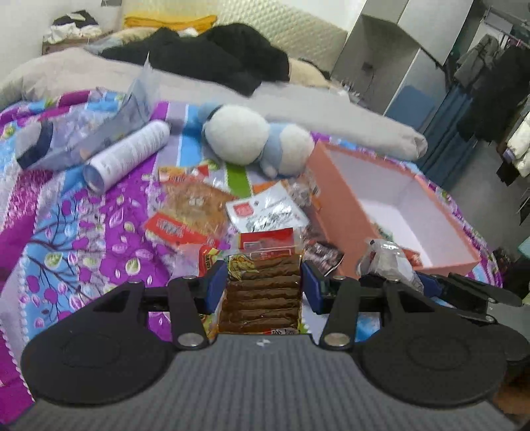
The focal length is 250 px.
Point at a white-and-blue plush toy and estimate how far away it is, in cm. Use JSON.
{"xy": [236, 132], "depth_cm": 46.5}
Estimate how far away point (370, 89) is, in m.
2.022
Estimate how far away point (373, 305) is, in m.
0.090
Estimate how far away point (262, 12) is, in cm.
144.1
